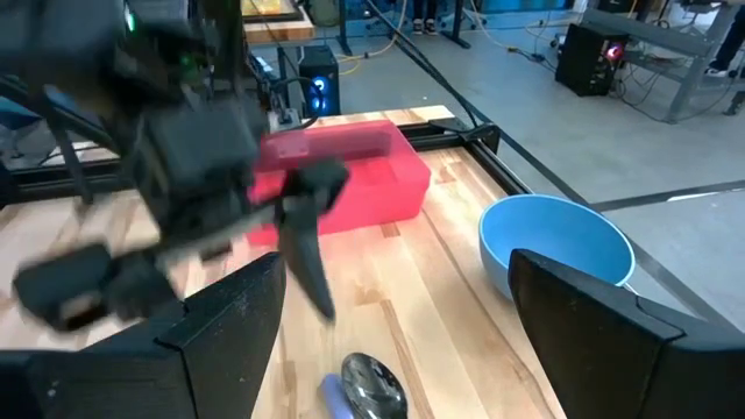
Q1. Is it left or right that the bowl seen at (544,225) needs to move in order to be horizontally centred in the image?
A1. Left

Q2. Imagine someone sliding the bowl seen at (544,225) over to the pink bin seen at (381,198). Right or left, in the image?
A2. Left

